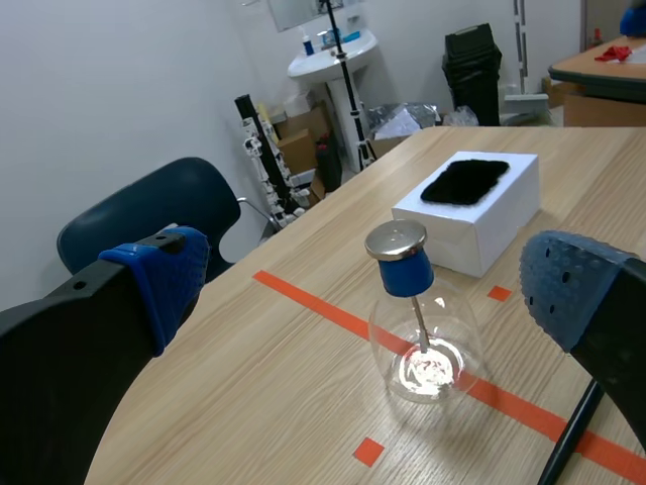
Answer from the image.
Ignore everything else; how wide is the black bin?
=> 0.30 m
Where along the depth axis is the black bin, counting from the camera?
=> 2.15 m
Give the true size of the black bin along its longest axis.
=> 0.42 m
